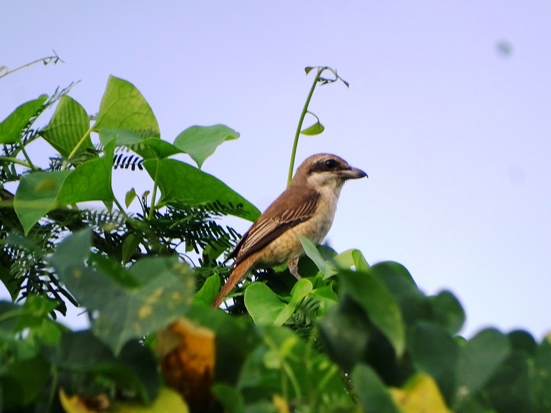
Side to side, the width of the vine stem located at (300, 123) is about 0.3 centimetres.
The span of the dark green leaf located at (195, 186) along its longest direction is 10.3 centimetres.
